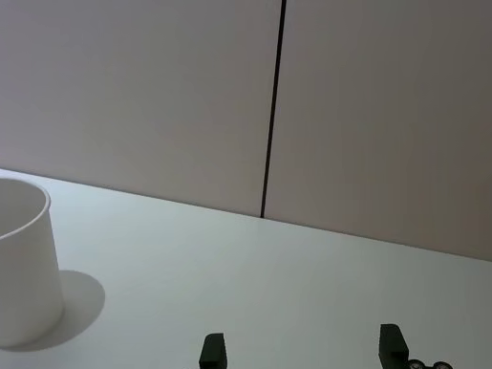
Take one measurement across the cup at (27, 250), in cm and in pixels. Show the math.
Real size ≈ 13.3 cm
Endpoints: (27, 182), (27, 341)
Apparent size = 341 - 182 = 159 px
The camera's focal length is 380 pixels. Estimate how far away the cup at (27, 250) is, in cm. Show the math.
Depth = focal length · real size / apparent size = 380 · 13.3 / 159 = 31.8 cm
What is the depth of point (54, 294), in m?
0.319
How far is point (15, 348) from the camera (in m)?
0.310
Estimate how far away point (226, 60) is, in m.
0.367
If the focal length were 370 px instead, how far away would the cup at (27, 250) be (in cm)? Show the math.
Depth = focal length · real size / apparent size = 370 · 13.3 / 159 = 30.9 cm
